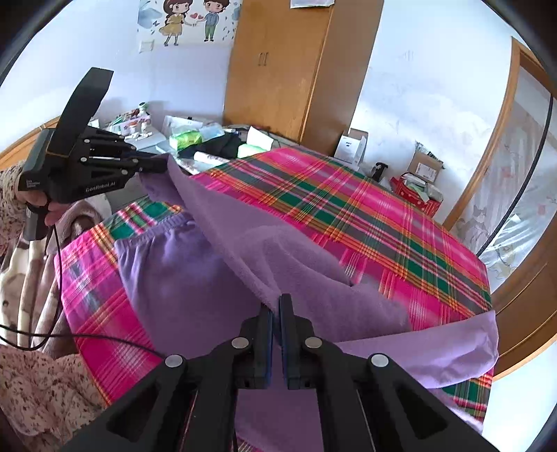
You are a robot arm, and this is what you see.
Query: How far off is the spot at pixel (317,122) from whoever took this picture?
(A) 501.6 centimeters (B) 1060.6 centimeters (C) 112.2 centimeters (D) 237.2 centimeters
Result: (C) 112.2 centimeters
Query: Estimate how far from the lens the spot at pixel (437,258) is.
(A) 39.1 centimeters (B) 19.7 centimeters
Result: (A) 39.1 centimeters
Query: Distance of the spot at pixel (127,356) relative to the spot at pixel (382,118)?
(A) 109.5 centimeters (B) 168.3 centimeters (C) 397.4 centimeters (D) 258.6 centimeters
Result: (B) 168.3 centimeters
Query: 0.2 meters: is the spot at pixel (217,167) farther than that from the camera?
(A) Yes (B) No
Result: (A) Yes
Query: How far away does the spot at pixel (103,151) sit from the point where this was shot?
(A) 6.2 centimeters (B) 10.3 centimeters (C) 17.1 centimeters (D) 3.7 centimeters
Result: (C) 17.1 centimeters
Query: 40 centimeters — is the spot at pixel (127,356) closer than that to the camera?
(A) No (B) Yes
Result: (B) Yes
